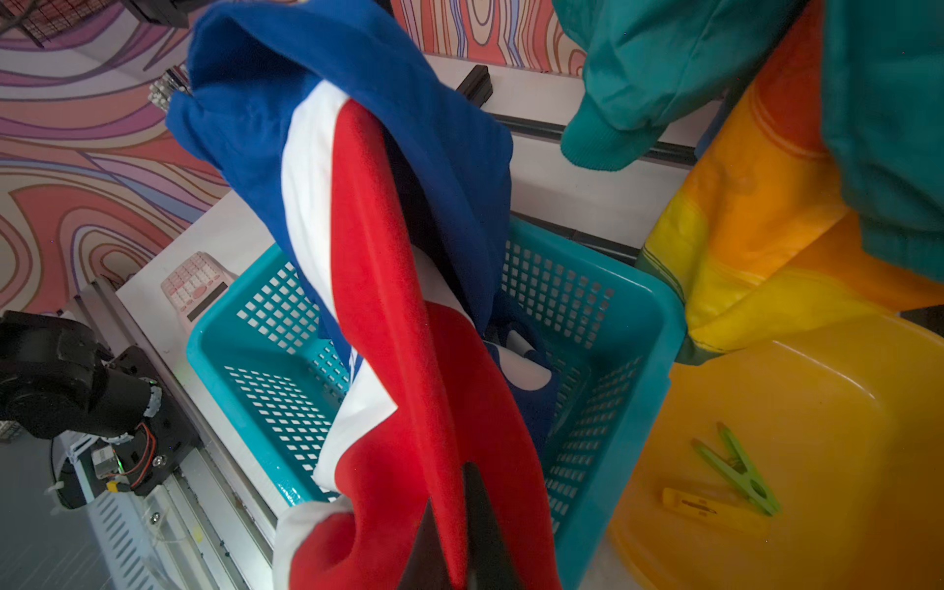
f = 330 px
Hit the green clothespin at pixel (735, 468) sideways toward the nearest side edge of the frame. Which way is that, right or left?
right
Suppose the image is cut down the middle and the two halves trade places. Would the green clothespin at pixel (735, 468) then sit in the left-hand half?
yes
